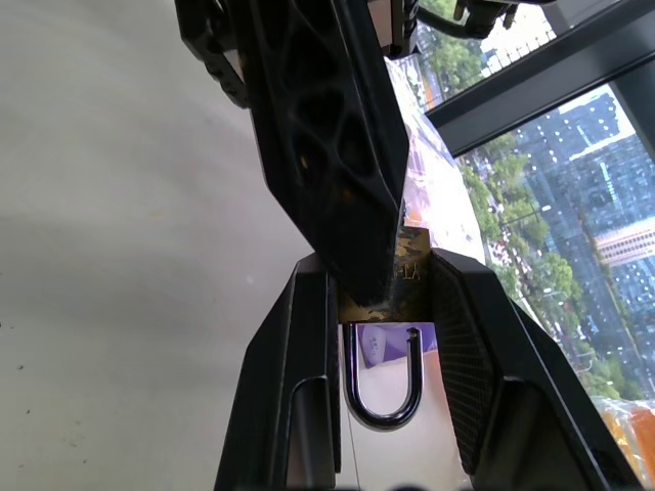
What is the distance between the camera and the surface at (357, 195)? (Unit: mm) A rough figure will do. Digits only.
80
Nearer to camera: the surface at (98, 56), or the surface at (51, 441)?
surface at (51, 441)
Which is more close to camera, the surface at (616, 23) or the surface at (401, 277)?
surface at (401, 277)
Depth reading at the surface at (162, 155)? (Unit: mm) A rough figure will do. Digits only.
273
